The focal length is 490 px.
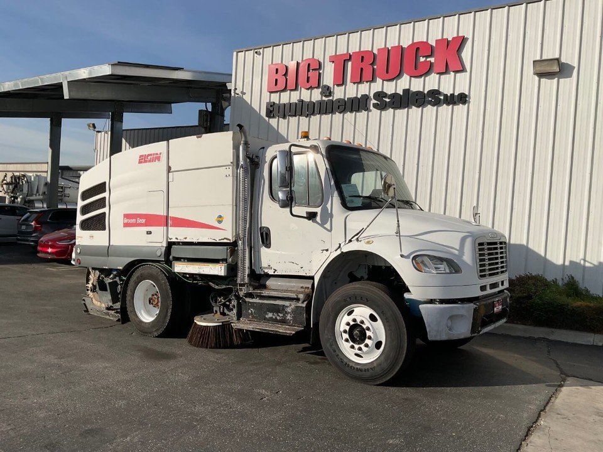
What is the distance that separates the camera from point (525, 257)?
920 centimetres

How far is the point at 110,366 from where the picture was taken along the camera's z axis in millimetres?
5203

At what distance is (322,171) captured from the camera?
527 cm

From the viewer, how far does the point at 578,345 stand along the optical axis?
270 inches

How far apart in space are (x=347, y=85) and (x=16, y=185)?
23343 mm

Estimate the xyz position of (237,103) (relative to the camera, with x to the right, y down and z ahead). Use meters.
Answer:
(-1.70, -3.23, 12.93)

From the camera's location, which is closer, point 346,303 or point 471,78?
point 346,303

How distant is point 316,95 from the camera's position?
11703 mm

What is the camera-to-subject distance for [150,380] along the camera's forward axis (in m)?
4.77

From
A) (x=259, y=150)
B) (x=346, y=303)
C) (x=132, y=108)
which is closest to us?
(x=346, y=303)

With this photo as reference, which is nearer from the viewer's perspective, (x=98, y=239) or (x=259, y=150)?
(x=259, y=150)

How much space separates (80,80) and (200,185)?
12139 mm

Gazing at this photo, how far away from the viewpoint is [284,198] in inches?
205

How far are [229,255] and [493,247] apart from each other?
298cm

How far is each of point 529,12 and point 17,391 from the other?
33.4 ft

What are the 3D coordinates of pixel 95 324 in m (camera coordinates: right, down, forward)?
(-3.10, 1.48, 7.37)

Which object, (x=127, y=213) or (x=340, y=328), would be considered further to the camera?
(x=127, y=213)

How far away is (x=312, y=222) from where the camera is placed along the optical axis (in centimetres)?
527

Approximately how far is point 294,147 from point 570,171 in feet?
19.8

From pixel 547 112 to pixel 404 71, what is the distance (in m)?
3.02

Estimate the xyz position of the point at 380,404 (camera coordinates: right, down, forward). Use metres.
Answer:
(0.68, 1.54, 4.21)

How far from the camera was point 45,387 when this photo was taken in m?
4.48

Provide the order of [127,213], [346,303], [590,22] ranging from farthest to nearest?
[590,22] > [127,213] > [346,303]
